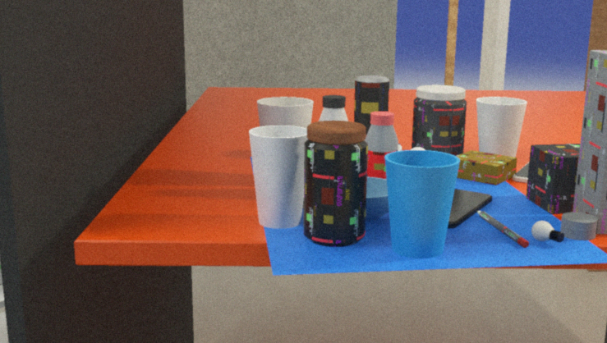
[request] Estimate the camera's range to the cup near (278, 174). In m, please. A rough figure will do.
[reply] The z-distance from the camera to the cup near (278, 174) is 0.85 m.
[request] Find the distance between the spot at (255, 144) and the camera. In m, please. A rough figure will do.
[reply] The spot at (255, 144) sits 0.85 m from the camera.
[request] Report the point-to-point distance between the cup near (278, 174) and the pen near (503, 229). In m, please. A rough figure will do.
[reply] The real-world distance between the cup near (278, 174) and the pen near (503, 229) is approximately 0.26 m.
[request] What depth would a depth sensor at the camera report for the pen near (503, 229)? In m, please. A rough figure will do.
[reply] The pen near (503, 229) has a depth from the camera of 0.86 m.
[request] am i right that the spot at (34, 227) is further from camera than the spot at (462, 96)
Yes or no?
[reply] no
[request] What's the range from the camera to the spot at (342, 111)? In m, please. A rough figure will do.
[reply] The distance from the camera to the spot at (342, 111) is 0.97 m.
